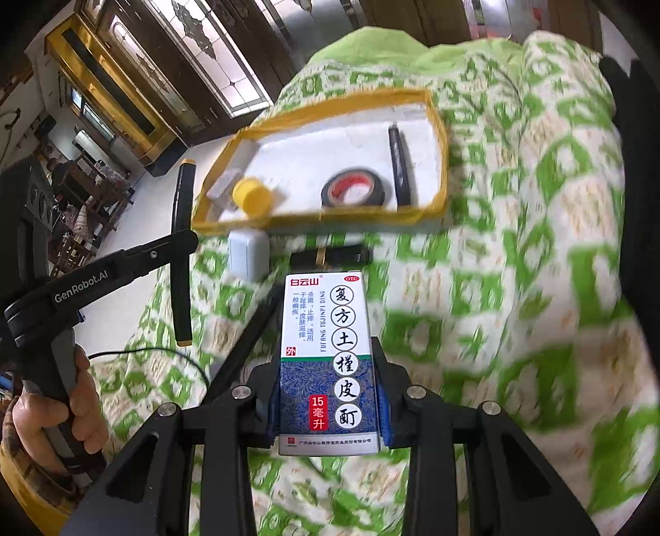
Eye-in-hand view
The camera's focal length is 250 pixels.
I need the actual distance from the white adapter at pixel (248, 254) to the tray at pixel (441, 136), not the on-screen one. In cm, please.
Around 21.6 centimeters
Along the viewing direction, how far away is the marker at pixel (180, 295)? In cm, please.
Around 16.2 centimeters
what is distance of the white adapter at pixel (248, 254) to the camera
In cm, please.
Around 23.4 centimeters
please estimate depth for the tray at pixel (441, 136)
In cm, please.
Around 19.3 centimeters
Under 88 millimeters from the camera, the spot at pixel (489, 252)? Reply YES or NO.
NO
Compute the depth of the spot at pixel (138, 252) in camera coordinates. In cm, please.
Around 12.3 centimeters
